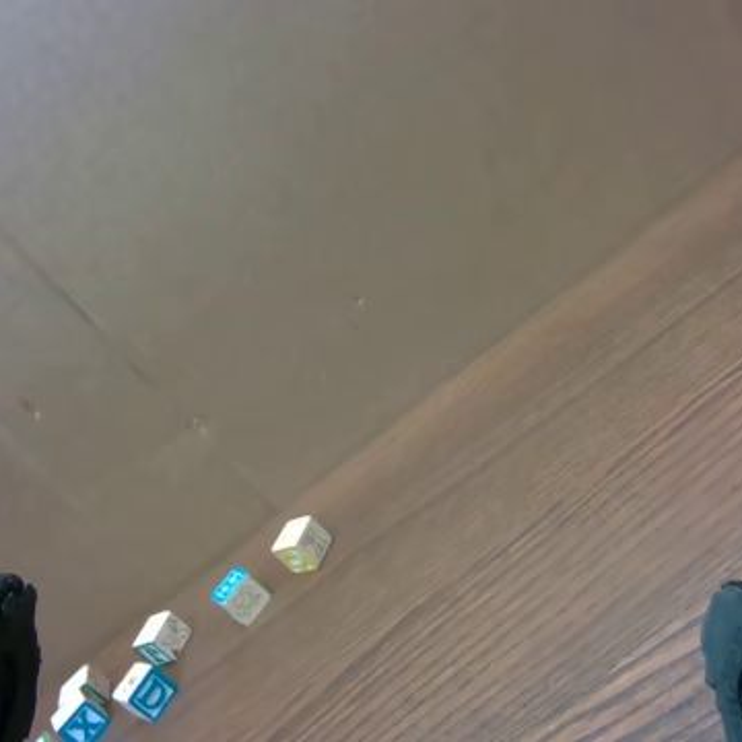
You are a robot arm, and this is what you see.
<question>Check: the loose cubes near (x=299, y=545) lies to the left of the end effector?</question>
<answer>yes</answer>
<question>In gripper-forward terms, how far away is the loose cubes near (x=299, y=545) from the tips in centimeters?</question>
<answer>Roughly 34.0 centimetres.</answer>
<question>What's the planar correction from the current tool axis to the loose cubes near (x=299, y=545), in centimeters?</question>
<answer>Left: 6.8 centimetres / down: 26.7 centimetres.</answer>
